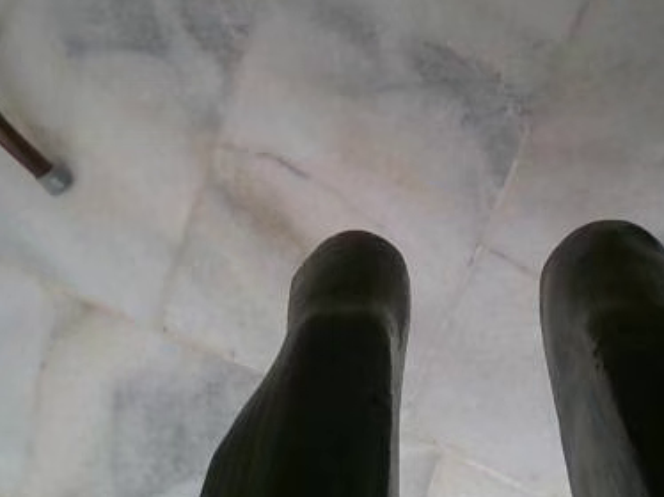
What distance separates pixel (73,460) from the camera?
Looks like 70.5 centimeters.
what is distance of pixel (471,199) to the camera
I'd say 56.6 centimeters.
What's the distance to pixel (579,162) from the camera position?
53.4 centimeters from the camera.
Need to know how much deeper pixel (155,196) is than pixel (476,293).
It's 8.7 centimeters deeper.
